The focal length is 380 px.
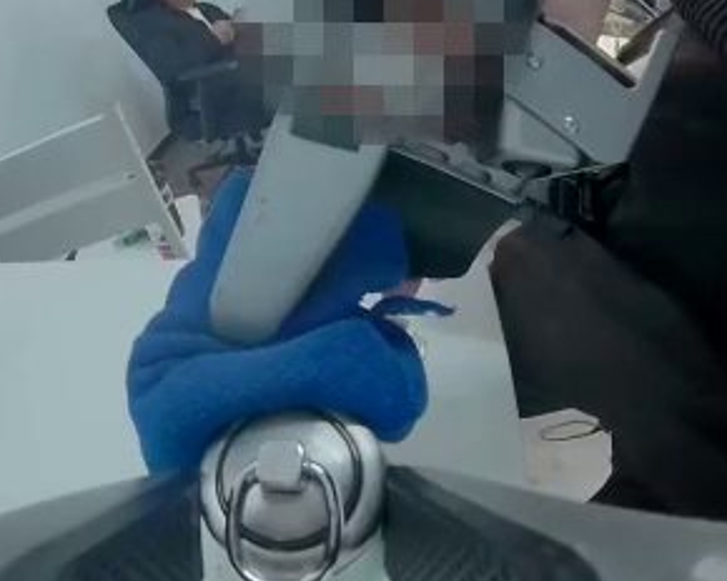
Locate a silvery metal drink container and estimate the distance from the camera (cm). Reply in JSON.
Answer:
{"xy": [292, 502], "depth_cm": 8.6}

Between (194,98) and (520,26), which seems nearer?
(520,26)

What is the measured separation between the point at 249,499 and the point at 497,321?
0.238 m

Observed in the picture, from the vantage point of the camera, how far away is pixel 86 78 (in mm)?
1348

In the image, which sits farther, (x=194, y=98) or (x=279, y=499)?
(x=194, y=98)

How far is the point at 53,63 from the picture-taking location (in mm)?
1138

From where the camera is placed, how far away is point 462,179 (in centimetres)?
15.4

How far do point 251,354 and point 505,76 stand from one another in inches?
4.89

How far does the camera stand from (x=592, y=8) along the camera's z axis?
0.406ft

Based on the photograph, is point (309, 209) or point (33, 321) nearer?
point (309, 209)

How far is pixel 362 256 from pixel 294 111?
0.054 m

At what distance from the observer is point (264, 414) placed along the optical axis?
0.097m

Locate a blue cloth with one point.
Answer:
[274, 366]

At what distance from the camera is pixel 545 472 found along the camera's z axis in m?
0.877

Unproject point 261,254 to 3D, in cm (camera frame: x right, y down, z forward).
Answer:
(-3.0, -1.1, 11.1)

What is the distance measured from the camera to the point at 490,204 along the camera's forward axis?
157mm

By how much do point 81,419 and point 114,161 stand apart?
0.445 m

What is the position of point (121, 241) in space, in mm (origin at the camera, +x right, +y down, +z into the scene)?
(-583, -120, 792)

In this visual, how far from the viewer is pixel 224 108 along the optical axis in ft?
4.679
